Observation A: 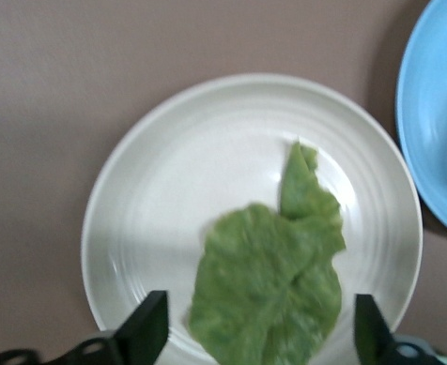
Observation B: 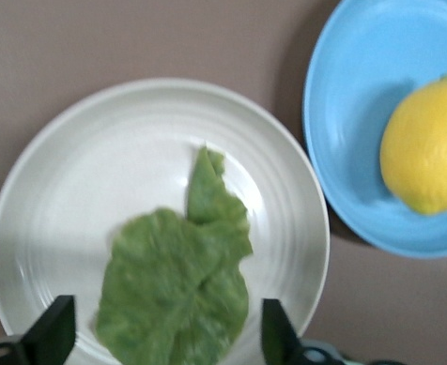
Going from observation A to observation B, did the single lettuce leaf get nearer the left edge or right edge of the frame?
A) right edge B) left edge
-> B
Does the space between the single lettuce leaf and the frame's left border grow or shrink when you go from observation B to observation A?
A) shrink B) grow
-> B
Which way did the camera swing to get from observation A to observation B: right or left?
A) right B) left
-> A
